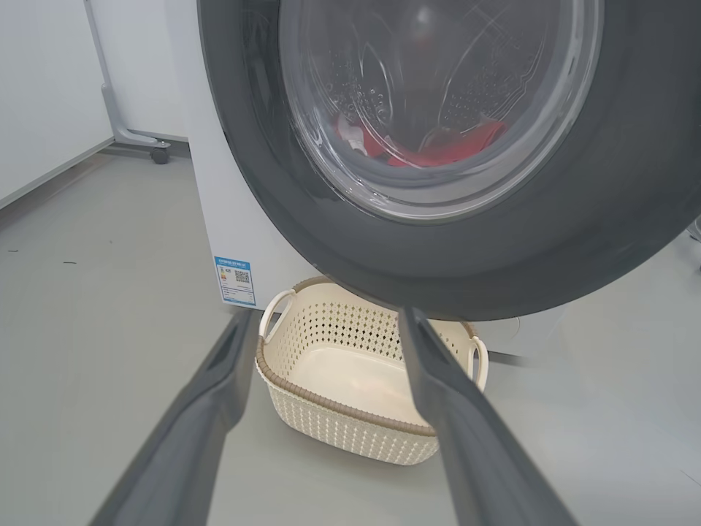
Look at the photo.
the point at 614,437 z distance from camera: 50 cm
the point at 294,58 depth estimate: 36 cm
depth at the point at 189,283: 61 cm
